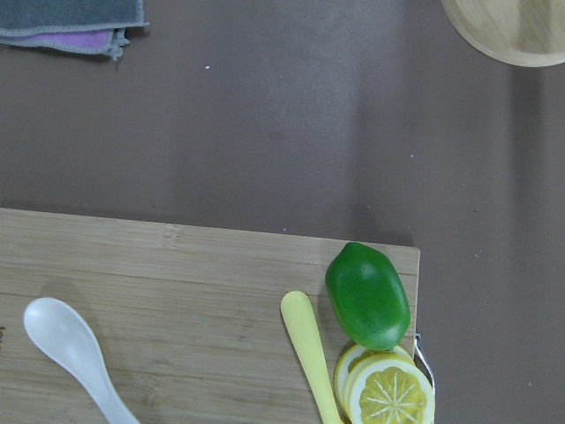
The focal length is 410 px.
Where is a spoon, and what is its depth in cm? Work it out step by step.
Location: (298, 318)
Opposite edges: (300, 362), (324, 355)
Span in the image = sqrt((324 - 300)^2 + (362 - 355)^2) = 25 px
Real span: about 1.7 cm
Depth = focal length * real span / span in the image = 410 * 1.7 / 25 = 27.9 cm
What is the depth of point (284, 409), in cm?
29.0
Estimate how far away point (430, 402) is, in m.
0.273
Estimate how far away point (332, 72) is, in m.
0.337
